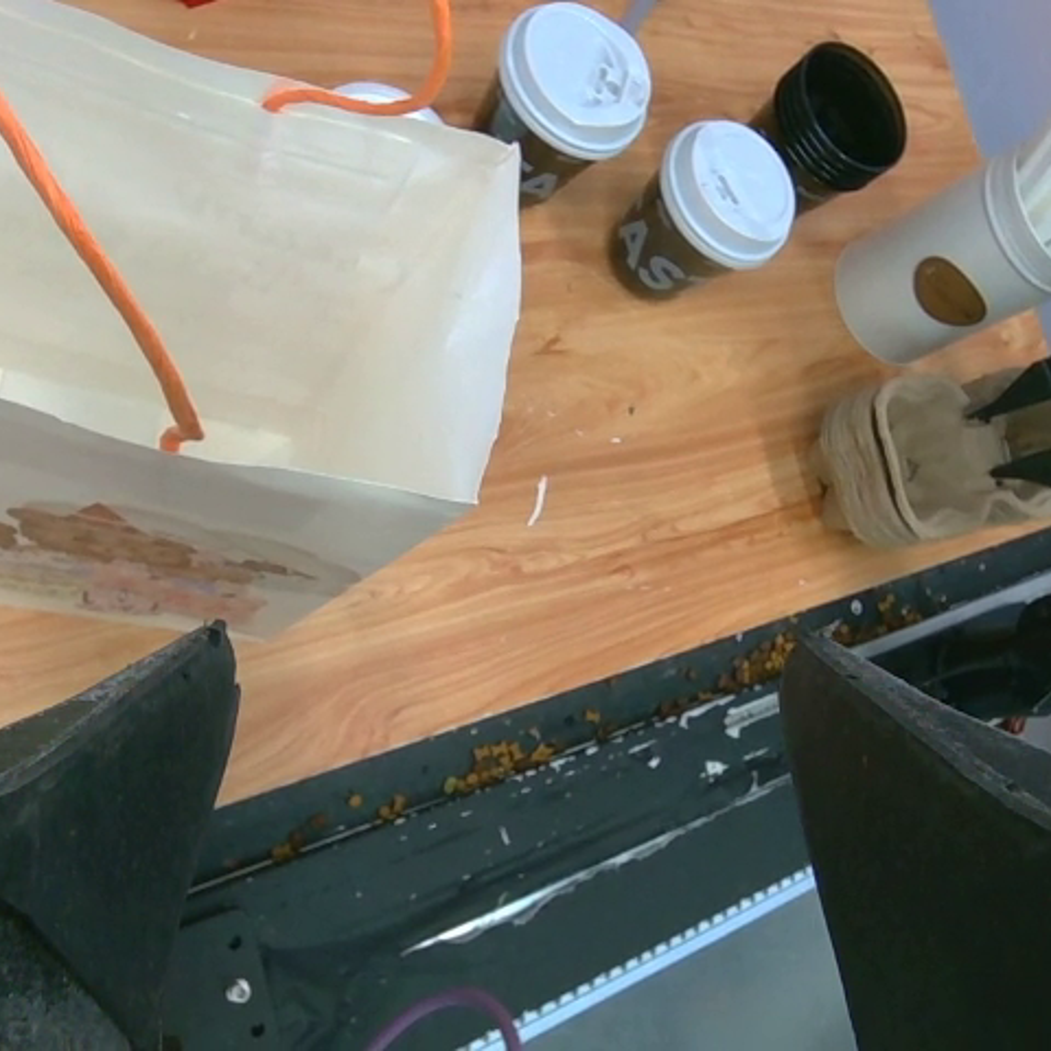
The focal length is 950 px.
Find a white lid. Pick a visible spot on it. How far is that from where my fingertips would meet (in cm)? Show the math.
Where the fingertips would meet: pixel (507, 646), depth ≈ 14.9 cm
White lid: pixel (728, 187), depth ≈ 54.5 cm
Ahead = object depth − fingertip depth = 54.5 − 14.9 = 39.6 cm
Right of the fingertips ≈ 12.4 cm
Down from the fingertips ≈ -21.8 cm
Total distance = √(ahead² + right² + down²) = √(39.6² + 12.4² + (-21.8)²) = 46.9 cm
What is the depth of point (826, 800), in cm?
12.6
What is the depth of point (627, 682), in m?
0.571
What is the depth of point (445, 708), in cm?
50.9
